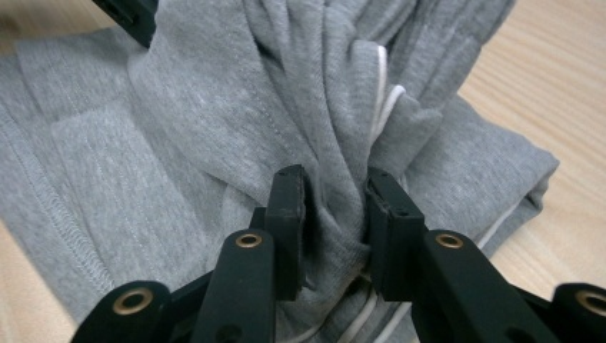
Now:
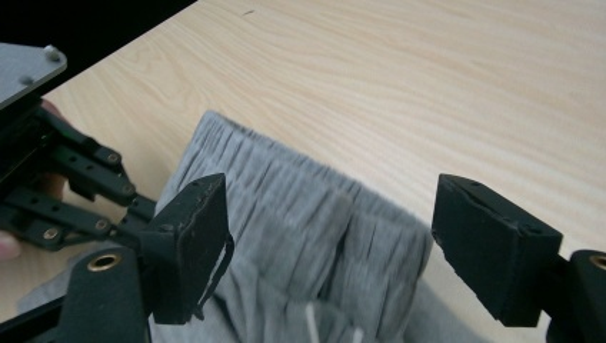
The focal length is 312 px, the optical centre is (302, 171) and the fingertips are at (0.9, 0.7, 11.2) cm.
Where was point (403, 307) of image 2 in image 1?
[460, 71]
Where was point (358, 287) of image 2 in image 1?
[412, 46]
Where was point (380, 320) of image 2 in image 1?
[430, 80]
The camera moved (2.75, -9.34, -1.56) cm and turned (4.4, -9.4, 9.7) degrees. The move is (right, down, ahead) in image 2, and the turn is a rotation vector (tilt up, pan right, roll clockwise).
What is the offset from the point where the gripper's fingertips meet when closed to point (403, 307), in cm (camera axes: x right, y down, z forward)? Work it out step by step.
In image 1: (460, 71)
Lens distortion: small
With the camera's turn undone = (460, 71) rotated by (-4.4, 9.4, -9.7) degrees = (506, 57)
Disparity in y = 57 - 307 = -250 px
Pixels from centre = 57 - 171 = -114 px
Depth = (focal length × move down - pixels from centre × move ahead) / disparity = (312 × (-9.34) - (-114) × (-1.56)) / (-250) = (-2914.08 - 177.84) / (-250) = -3091.92 / (-250) = 12.4 cm
Right of the camera = (x - centre x) × depth / focal length = (403 - 302) × 12.4 / 312 = 4.0 cm
Down from the camera = (y - centre y) × depth / focal length = (307 - 171) × 12.4 / 312 = 5.4 cm
From the fingertips = (right, down, depth) - fingertips = (4.0, 5.4, 12.4) - (0.9, 0.7, 11.2) = (3.1, 4.7, 1.2) cm
Would the fingertips close on that exact spot? no
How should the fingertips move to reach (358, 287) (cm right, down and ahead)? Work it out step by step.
In image 1: (412, 46)
Lens distortion: small
With the camera's turn undone = (412, 46) rotated by (-4.4, 9.4, -9.7) degrees = (447, 44)
Disparity in y = 44 - 287 = -243 px
Pixels from centre = 44 - 171 = -127 px
Depth = (focal length × move down - pixels from centre × move ahead) / disparity = (312 × (-9.34) - (-127) × (-1.56)) / (-243) = (-2914.08 - 198.12) / (-243) = -3112.2 / (-243) = 12.8 cm
Right of the camera = (x - centre x) × depth / focal length = (358 - 302) × 12.8 / 312 = 2.3 cm
Down from the camera = (y - centre y) × depth / focal length = (287 - 171) × 12.8 / 312 = 4.8 cm
From the fingertips = (right, down, depth) - fingertips = (2.3, 4.8, 12.8) - (0.9, 0.7, 11.2) = (1.4, 4.1, 1.6) cm
Would the fingertips close on that exact spot? no
